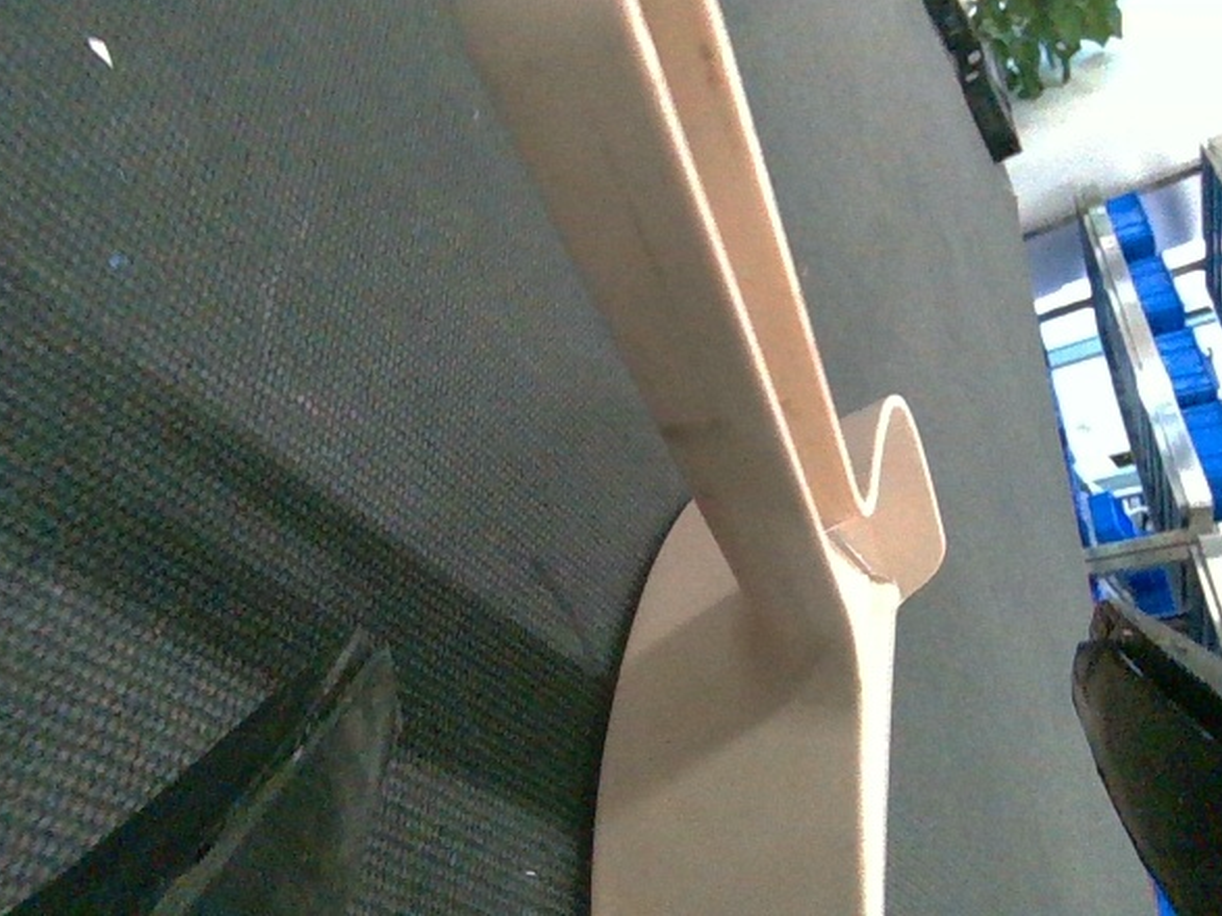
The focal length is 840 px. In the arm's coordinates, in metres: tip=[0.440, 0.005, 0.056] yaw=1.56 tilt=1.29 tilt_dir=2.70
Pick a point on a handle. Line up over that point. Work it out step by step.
Handle: at (681, 271)
Going straight down, the gripper lands at: (362, 710)
Offset right in the picture ≈ -0.030 m, after correcting for the viewing angle (in raw pixels, the point is right of the landing spot)
Offset up in the picture ≈ 0.028 m
Picture right, in the arm's axes = (cos(yaw), sin(yaw)) = (cos(1.56), sin(1.56)) = (0.011, 1.000)
Picture up, in the arm's axes = (-sin(yaw), cos(yaw)) = (-1.000, 0.011)
Move = offset right × picture right + offset up × picture up = -0.030 × (0.011, 1.000) + 0.028 × (-1.000, 0.011) = (-0.028, -0.030) m
New position = tip + move = (0.440, 0.005) + (-0.028, -0.030) = (0.412, -0.025) m
Length of the move = √((-0.028)² + (-0.030)²) = 0.041 m
Lined up already (within 0.02 m)? 0.041 ≥ 0.02, so no
